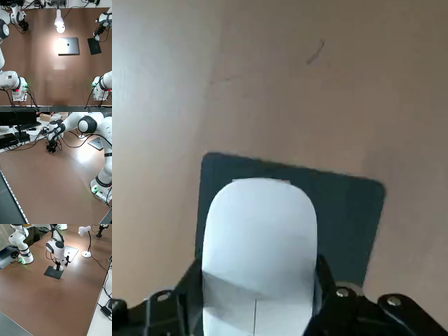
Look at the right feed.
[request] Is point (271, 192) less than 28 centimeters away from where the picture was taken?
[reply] yes
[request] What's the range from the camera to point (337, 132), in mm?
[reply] 221 millimeters
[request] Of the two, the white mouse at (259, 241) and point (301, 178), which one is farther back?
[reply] point (301, 178)
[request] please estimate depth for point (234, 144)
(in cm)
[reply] 23.9 centimeters
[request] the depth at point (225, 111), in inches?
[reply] 9.2 inches
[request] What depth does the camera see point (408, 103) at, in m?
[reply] 0.208 meters
